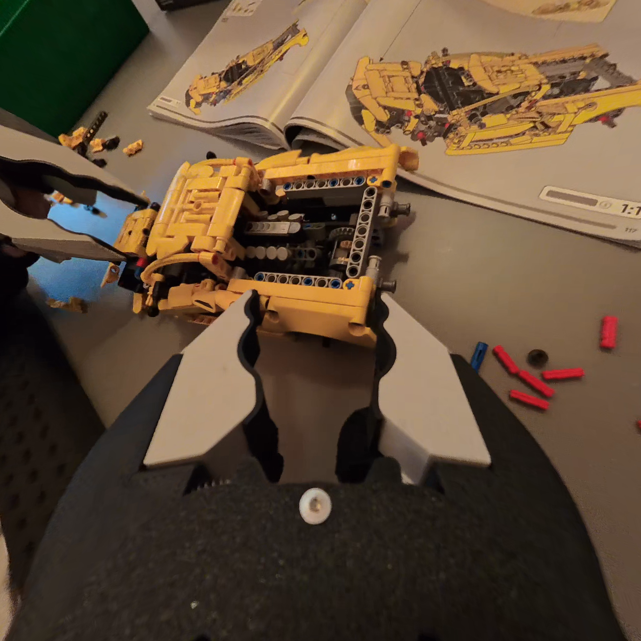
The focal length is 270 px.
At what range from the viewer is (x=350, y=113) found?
192 mm

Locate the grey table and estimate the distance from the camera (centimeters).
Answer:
(485, 284), 15.5 centimeters

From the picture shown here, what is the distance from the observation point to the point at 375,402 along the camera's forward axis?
0.07 meters

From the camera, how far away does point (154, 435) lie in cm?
6.6

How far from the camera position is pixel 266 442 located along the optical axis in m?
0.17

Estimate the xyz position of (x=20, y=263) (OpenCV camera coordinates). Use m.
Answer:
(-0.321, -0.061, 0.288)

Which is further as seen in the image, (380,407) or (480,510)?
(380,407)

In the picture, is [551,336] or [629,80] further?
[629,80]

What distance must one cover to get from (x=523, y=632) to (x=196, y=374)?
85mm

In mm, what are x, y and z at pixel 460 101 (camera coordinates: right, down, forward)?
(98, -153, 188)

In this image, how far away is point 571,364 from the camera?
131 millimetres

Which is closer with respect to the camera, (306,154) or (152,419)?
(152,419)

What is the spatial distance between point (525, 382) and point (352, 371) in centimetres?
8.9

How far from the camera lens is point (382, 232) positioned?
0.17 m

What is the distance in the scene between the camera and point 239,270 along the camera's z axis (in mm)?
163

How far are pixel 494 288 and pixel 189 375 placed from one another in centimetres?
16.0

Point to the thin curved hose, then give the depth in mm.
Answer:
[166, 261], 161 mm

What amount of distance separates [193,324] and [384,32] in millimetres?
266

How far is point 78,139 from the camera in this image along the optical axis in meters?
0.41
